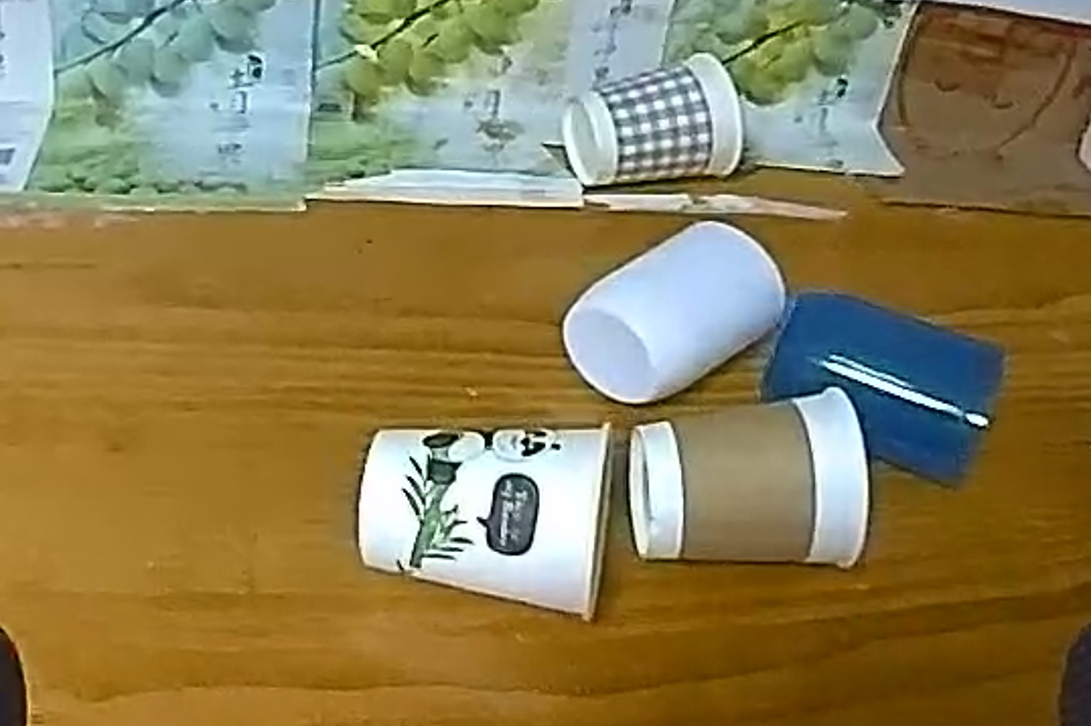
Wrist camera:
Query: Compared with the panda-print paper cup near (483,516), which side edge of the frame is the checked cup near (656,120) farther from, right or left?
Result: Left
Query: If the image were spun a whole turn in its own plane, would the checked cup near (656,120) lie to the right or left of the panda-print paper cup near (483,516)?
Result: Right
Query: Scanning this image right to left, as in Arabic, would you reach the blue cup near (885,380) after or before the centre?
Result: Before
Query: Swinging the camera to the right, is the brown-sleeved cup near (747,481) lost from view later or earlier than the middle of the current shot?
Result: Later
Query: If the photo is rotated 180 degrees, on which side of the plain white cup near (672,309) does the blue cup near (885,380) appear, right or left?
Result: Left
